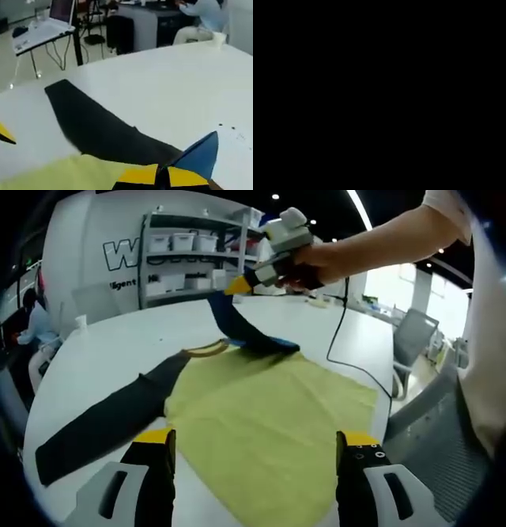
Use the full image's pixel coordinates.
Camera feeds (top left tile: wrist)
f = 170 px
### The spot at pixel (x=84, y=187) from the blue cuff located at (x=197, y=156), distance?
20.9 centimetres

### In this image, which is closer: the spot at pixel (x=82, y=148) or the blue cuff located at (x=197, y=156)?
the blue cuff located at (x=197, y=156)

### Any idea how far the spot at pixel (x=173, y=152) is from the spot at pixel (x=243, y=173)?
14.6 centimetres

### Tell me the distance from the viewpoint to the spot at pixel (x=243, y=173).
23.6 centimetres

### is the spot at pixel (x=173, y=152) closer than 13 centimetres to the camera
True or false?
false

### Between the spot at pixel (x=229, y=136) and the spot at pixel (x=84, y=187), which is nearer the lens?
the spot at pixel (x=84, y=187)

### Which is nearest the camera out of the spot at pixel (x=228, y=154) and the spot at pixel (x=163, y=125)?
the spot at pixel (x=228, y=154)

